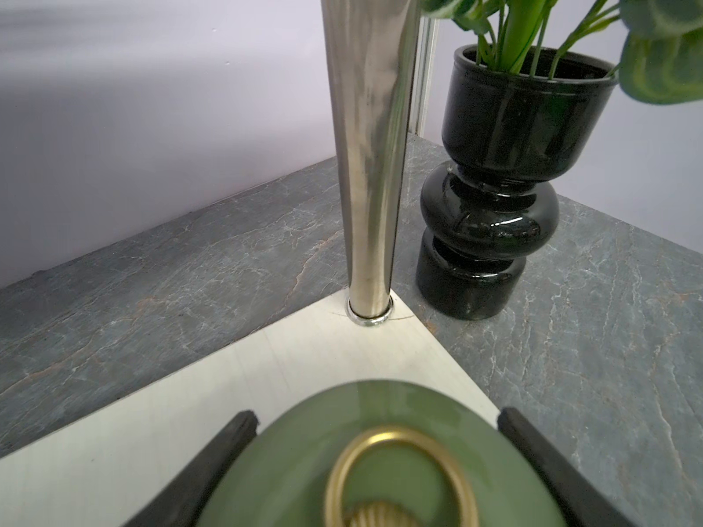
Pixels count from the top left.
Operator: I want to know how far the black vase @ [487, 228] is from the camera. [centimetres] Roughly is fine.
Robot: About 20 centimetres from the camera.
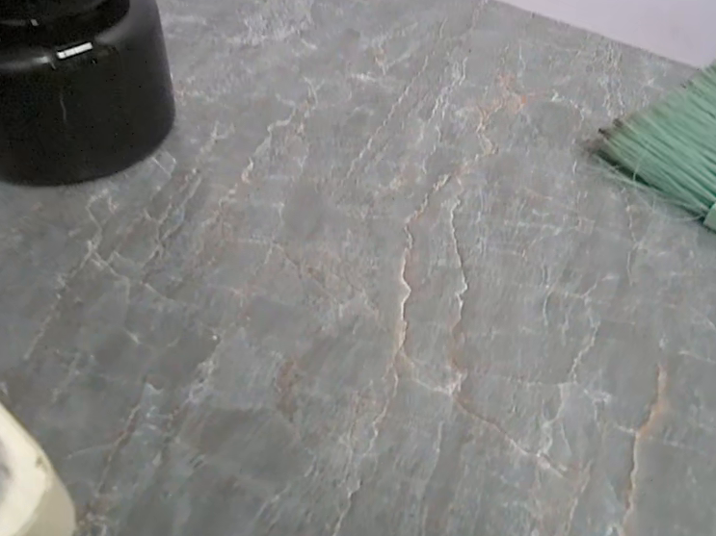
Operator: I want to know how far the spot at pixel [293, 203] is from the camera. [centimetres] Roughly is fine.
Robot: About 28 centimetres from the camera.
